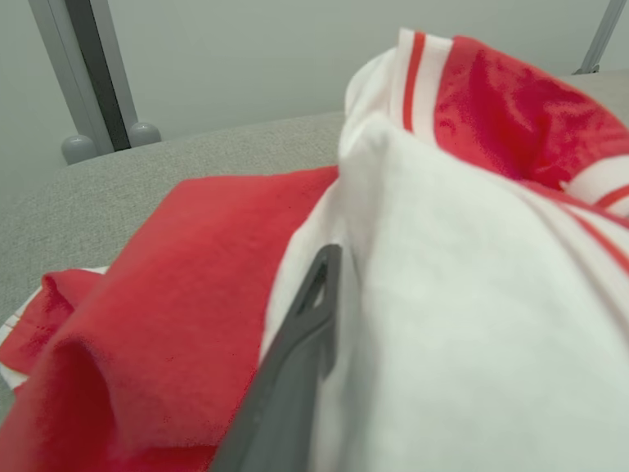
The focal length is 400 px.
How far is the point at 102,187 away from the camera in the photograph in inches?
11.52

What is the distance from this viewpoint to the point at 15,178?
1.806 feet

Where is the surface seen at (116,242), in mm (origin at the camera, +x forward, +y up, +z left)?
(243, -4, 113)

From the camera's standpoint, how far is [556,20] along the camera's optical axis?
0.817m

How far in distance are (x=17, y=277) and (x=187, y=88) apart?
41.8 centimetres

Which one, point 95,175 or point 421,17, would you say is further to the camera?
point 421,17

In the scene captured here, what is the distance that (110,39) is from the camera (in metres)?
0.504

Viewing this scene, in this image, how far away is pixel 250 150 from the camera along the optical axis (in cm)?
32.6

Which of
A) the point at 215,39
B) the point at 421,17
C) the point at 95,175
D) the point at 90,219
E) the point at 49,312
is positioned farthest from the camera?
the point at 421,17

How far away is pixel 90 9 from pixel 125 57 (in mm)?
62

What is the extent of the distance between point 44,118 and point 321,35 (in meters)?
0.391

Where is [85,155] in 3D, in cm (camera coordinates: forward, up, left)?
(56.8, 10.8, 30.6)

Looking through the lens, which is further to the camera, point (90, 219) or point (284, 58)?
point (284, 58)

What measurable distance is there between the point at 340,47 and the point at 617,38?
74.7 cm

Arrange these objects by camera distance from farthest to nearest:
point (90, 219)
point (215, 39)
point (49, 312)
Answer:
point (215, 39) > point (90, 219) > point (49, 312)

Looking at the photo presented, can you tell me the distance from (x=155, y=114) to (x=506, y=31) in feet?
2.279

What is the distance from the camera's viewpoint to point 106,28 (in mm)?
494

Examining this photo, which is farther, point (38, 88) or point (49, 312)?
point (38, 88)

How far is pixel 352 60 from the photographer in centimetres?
66.4

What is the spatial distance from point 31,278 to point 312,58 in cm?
52.5

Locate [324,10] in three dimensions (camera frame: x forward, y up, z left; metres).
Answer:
(0.589, 0.336, -0.014)

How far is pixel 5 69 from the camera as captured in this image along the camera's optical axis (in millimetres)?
473

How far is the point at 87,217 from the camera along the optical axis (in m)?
0.265
